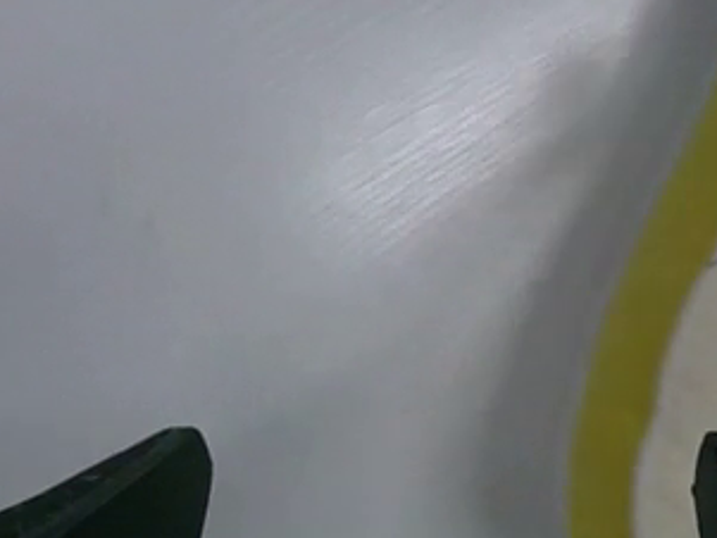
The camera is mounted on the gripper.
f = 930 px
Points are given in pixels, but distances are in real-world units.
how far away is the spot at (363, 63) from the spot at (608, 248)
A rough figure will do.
11 cm

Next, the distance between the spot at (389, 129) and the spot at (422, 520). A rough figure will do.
14 cm

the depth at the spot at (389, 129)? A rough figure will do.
32 cm

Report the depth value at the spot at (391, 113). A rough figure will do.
32 cm

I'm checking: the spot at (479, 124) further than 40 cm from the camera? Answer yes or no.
No

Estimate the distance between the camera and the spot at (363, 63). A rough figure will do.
32 cm

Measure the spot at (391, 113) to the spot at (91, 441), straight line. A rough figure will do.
14 cm

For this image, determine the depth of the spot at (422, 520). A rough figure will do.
32 cm

